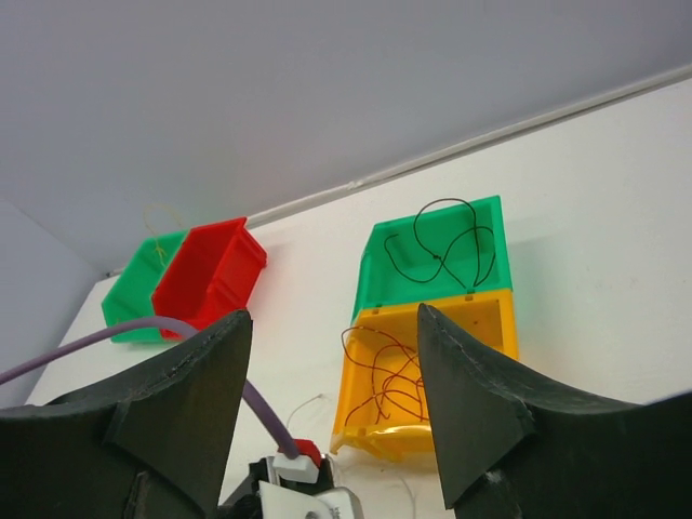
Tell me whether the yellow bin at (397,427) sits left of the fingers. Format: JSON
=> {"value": false}
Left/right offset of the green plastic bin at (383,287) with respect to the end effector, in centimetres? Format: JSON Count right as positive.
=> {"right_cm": 4.9}
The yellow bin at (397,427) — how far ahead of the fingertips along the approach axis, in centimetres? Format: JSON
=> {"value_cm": 3.3}
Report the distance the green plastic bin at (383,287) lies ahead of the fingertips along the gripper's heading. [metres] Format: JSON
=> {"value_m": 0.226}
